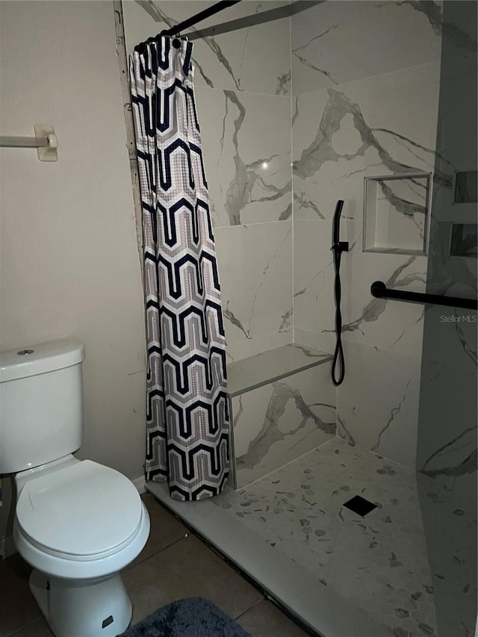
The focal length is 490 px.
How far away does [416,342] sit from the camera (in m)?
2.17

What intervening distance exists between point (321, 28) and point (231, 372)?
5.51 feet

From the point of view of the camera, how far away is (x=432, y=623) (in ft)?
5.12

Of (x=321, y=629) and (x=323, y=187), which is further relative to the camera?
(x=323, y=187)

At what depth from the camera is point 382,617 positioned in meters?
1.59

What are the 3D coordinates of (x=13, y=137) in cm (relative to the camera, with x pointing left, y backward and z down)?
(78, -169, -63)

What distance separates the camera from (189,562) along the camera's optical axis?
6.20 ft

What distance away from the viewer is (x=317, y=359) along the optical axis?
252 cm

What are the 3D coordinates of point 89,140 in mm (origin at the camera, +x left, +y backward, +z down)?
(581, -1883, -692)

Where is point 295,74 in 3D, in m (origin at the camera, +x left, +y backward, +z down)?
(-0.28, -2.43, -1.22)

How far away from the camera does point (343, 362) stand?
2.51m

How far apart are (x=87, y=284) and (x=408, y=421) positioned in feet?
5.15

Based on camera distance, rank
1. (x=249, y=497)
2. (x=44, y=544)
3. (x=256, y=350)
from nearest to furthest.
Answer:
(x=44, y=544) < (x=249, y=497) < (x=256, y=350)

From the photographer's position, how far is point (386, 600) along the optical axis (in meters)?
1.65

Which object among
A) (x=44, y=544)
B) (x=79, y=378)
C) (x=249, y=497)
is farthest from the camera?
(x=249, y=497)

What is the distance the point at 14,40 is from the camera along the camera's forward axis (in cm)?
167

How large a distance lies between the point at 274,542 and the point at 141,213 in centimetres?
146

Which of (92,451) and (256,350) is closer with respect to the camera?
(92,451)

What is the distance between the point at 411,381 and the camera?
2213 mm

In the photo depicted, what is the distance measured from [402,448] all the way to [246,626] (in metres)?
1.12

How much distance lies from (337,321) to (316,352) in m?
0.24

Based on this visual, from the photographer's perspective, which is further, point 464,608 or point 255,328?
point 255,328

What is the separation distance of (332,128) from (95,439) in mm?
1798
